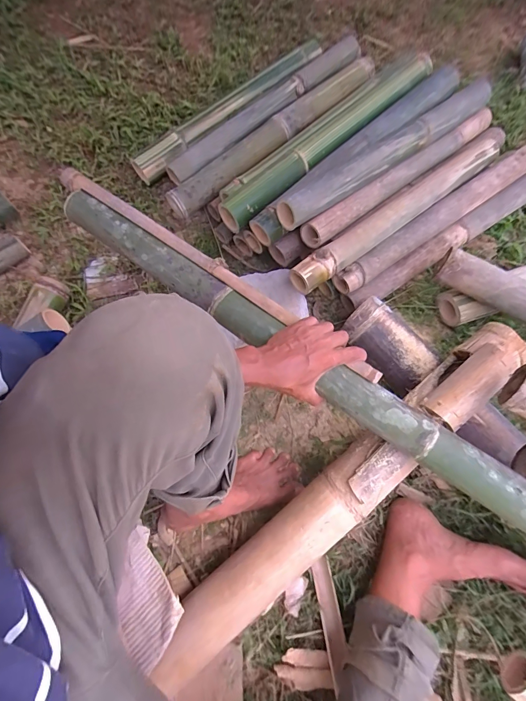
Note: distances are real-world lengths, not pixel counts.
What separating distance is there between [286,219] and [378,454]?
1.412ft

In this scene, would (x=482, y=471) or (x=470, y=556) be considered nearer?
(x=482, y=471)

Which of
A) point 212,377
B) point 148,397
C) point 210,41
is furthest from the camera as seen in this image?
point 210,41

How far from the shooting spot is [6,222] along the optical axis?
2.632 feet

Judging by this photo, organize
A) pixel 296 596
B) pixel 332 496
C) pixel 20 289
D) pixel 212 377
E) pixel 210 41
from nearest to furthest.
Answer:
pixel 212 377
pixel 332 496
pixel 296 596
pixel 20 289
pixel 210 41

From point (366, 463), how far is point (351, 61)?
37.59 inches

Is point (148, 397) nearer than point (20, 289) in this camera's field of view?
Yes

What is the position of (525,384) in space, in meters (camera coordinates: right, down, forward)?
(0.342, 0.045, 0.464)

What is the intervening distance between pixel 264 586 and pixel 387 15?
1531 mm

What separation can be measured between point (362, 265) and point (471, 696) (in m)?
0.709

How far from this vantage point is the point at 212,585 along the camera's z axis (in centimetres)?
53.6

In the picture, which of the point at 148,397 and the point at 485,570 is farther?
the point at 485,570

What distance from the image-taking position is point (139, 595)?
1.628 ft

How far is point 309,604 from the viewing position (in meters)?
0.591

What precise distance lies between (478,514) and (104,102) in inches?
48.03

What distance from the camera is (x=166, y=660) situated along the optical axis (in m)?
0.493

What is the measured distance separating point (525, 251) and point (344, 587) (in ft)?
2.704

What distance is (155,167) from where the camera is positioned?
835mm

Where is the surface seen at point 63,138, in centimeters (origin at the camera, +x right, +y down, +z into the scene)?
(-49.6, -52.6, 88.6)

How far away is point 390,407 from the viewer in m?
0.499

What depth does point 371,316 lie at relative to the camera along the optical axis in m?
0.669

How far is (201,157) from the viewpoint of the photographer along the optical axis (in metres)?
0.772

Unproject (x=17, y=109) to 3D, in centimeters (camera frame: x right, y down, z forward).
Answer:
(-63.7, -62.7, 92.7)
